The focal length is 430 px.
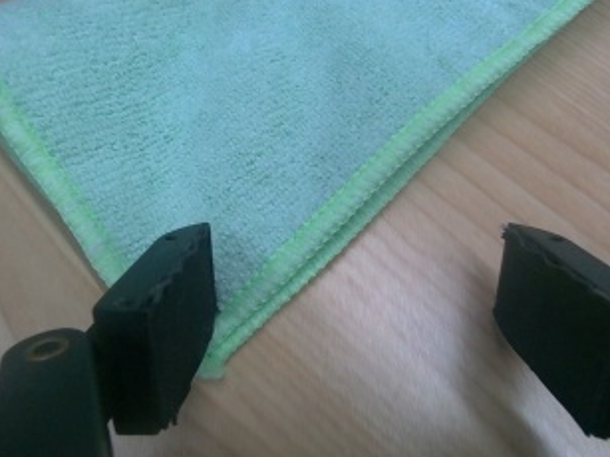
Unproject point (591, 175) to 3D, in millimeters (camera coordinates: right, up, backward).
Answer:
(80, 15, -117)

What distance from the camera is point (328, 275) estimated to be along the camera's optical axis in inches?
4.13

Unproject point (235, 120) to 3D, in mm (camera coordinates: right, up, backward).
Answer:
(-18, 28, -114)

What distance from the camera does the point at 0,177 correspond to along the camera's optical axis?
0.13 meters

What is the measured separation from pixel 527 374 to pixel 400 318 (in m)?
0.03

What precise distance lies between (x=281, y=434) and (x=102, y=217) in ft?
0.21

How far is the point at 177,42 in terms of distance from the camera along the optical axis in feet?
0.42

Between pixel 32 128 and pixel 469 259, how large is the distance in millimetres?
114

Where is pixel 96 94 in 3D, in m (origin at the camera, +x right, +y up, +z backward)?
(-0.055, 0.035, -0.115)

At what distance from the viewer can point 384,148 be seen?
0.10 m

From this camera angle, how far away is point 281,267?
94 millimetres

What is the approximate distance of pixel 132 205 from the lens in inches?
4.08

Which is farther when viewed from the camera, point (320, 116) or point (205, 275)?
point (320, 116)

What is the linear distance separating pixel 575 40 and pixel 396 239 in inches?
3.80

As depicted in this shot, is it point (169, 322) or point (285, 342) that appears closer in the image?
point (169, 322)

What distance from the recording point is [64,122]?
0.11 meters

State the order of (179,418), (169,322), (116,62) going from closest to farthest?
(169,322)
(179,418)
(116,62)

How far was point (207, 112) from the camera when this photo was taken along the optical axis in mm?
116

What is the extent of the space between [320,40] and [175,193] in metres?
0.06

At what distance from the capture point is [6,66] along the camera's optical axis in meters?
0.11

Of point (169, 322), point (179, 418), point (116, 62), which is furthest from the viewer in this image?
point (116, 62)

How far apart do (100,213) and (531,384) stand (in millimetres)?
107

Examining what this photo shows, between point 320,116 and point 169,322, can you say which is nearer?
point 169,322
